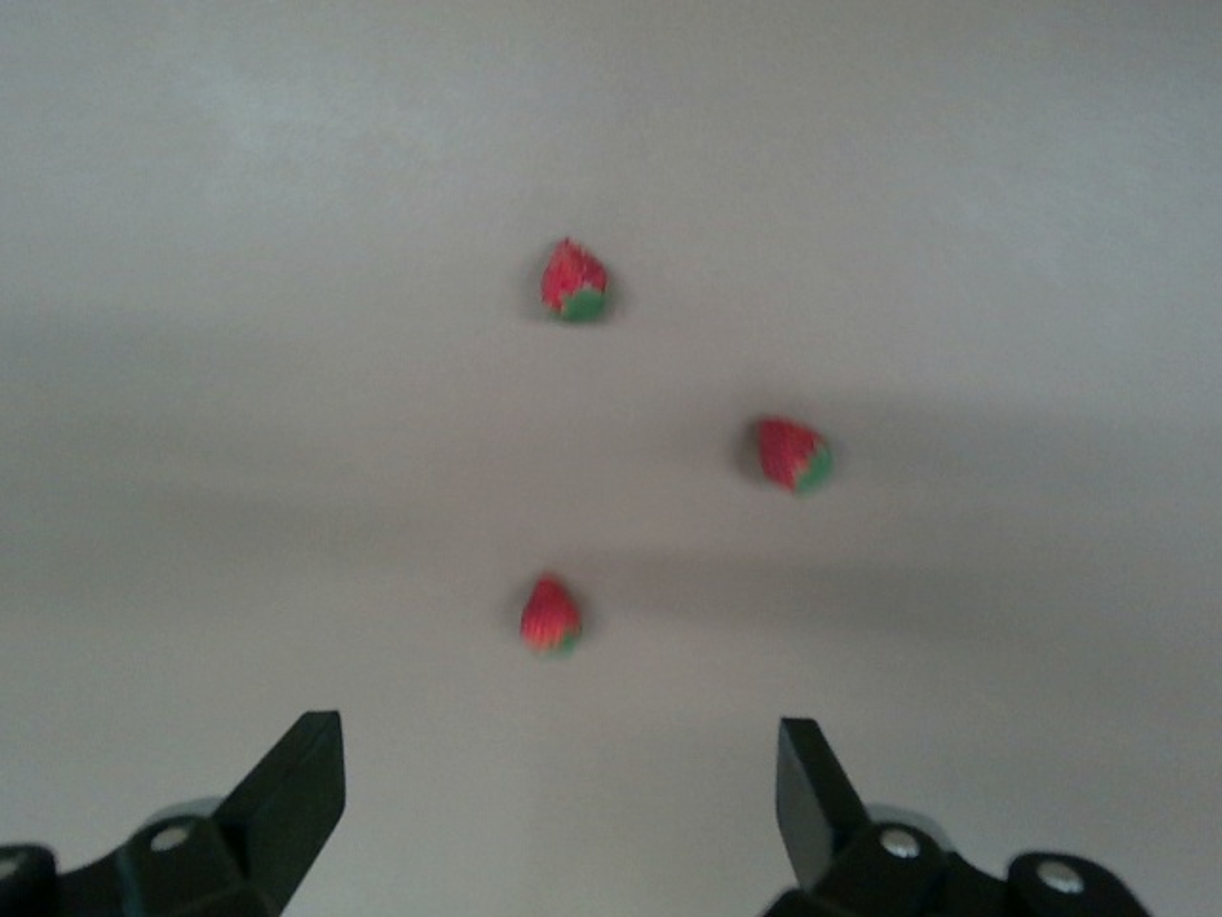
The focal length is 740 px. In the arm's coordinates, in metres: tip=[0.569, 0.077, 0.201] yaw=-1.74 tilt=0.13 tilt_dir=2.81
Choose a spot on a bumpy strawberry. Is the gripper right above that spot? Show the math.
Bumpy strawberry: pixel (575, 277)
Going straight down, the gripper lands at: (597, 483)
Offset right in the image ~ -0.008 m
Offset up in the image ~ 0.098 m
Image right, in the arm's axes = (cos(yaw), sin(yaw)) = (cos(-1.74), sin(-1.74)) = (-0.168, -0.986)
Image up, in the arm's axes = (-sin(yaw), cos(yaw)) = (0.986, -0.168)
Move = offset right * image right + offset up * image up = -0.008 * (-0.168, -0.986) + 0.098 * (0.986, -0.168) = (0.098, -0.009) m
Target = tip + move = (0.569, 0.077) + (0.098, -0.009) = (0.667, 0.068) m
Distance to move = sqrt(0.098**2 + (-0.009)**2) = 0.098 m
Lined up (within 0.02 m)? 0.098 >= 0.02, so no
